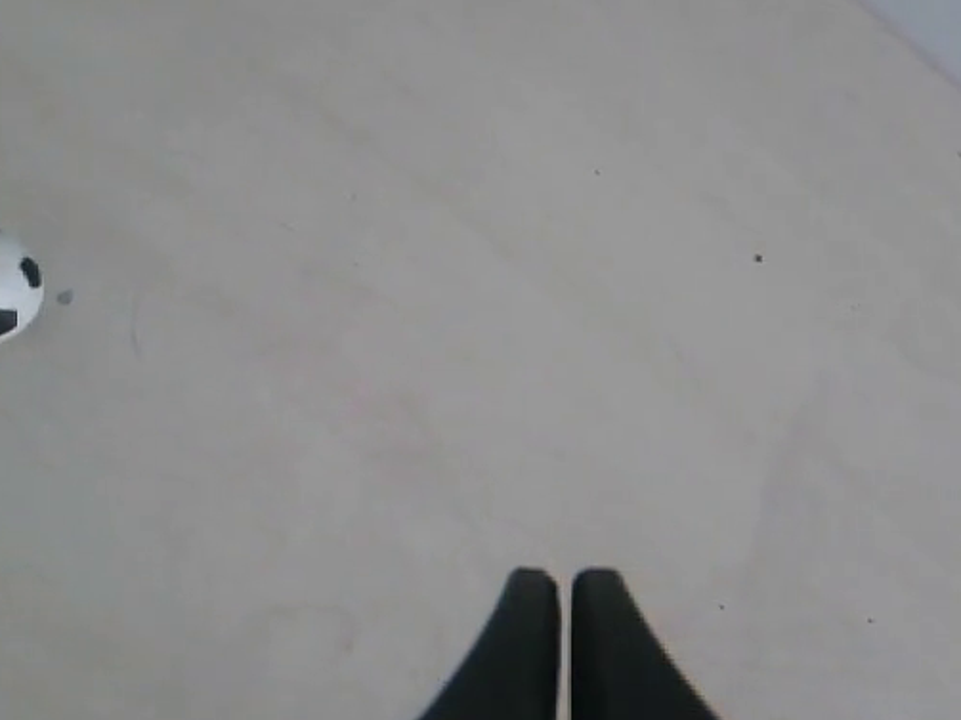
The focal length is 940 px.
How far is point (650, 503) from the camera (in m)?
0.357
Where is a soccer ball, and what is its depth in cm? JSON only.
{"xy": [0, 285], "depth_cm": 26.2}
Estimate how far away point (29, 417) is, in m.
0.284
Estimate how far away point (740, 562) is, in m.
0.365
